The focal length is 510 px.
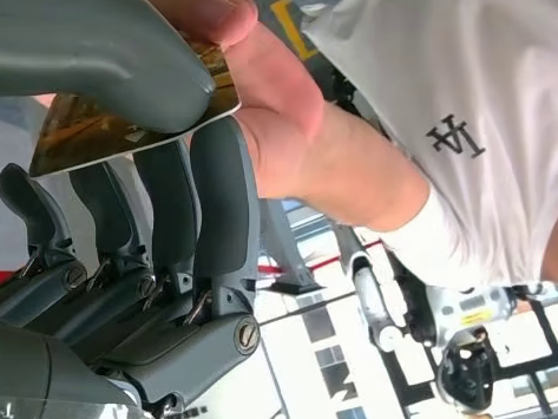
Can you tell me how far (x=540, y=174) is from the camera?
0.59m

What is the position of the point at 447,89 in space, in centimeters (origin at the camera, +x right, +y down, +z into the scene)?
(18.8, -13.5, 60.8)

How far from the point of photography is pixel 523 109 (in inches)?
23.03

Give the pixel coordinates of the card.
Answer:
[125, 128]

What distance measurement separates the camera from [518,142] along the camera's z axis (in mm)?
591

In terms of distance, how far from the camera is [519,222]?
0.60m

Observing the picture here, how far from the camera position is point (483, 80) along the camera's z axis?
59.5 cm

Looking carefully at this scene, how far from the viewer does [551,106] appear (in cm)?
58.3

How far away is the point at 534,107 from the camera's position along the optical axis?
0.58 m

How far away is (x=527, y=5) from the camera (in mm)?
593
